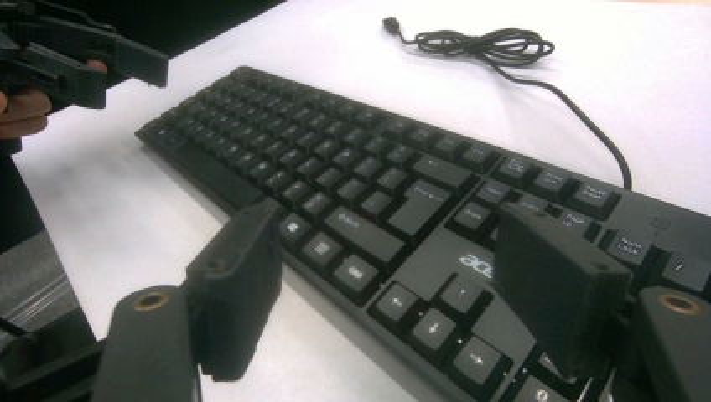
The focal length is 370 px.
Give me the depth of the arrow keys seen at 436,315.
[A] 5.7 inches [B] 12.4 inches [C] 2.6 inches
[A] 5.7 inches
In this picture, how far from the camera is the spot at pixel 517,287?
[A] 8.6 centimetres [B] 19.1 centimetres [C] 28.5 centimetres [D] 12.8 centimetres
[A] 8.6 centimetres
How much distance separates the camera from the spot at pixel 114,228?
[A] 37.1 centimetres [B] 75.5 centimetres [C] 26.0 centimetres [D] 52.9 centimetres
[C] 26.0 centimetres
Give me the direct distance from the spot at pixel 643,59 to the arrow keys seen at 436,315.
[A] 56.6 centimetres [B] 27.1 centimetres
[B] 27.1 centimetres
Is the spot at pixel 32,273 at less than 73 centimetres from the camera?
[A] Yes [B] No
[B] No
